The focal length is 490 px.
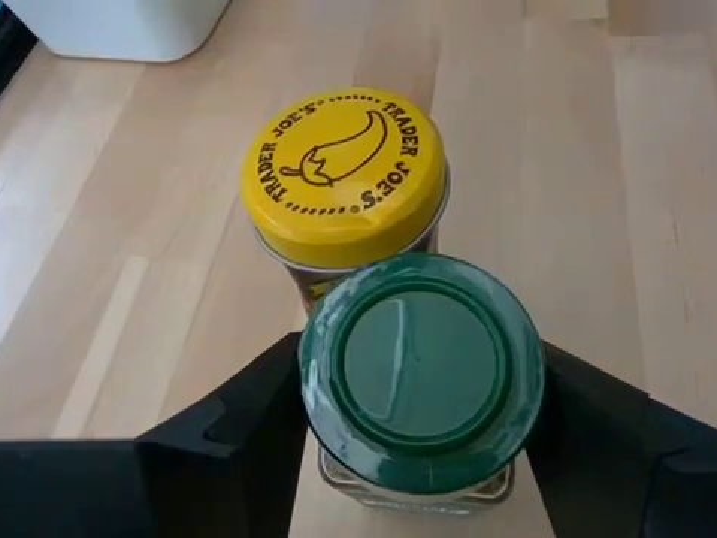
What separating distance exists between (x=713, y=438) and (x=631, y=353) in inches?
5.36

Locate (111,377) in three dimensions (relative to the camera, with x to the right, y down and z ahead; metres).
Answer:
(-0.109, 0.048, 0.210)

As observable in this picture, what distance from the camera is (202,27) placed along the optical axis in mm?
309

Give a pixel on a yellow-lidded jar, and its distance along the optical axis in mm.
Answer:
(345, 166), 107 mm

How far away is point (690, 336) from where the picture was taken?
184mm

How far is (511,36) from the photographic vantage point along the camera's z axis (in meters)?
0.28

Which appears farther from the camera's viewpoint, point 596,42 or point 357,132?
point 596,42

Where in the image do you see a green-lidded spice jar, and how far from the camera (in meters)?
(420,366), 0.084 meters

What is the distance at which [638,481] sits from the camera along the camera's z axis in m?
0.06

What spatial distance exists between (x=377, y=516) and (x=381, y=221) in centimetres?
11.9

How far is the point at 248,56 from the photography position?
0.998 feet

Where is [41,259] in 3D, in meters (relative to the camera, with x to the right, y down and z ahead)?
(-0.165, -0.005, 0.248)

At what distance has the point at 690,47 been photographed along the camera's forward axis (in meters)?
0.26

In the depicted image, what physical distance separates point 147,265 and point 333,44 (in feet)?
0.57

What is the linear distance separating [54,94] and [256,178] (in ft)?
0.93

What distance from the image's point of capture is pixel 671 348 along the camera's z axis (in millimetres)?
183

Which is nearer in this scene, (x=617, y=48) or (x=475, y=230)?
(x=475, y=230)

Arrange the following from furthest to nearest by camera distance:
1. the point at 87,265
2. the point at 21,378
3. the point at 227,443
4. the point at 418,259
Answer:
the point at 87,265 → the point at 21,378 → the point at 418,259 → the point at 227,443

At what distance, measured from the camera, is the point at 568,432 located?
0.08 metres
